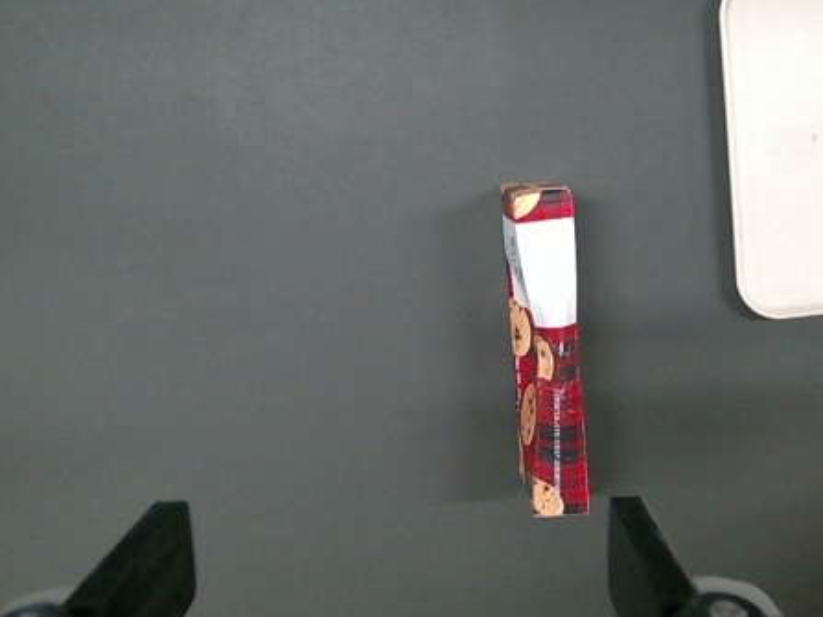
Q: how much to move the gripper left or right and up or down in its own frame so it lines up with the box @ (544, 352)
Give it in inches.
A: Right 3.2 inches, then down 2.2 inches.
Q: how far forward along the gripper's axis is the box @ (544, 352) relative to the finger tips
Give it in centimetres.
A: Approx. 32.3 centimetres.
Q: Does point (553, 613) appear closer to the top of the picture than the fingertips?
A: No.
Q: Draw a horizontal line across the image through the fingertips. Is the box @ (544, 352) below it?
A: No.
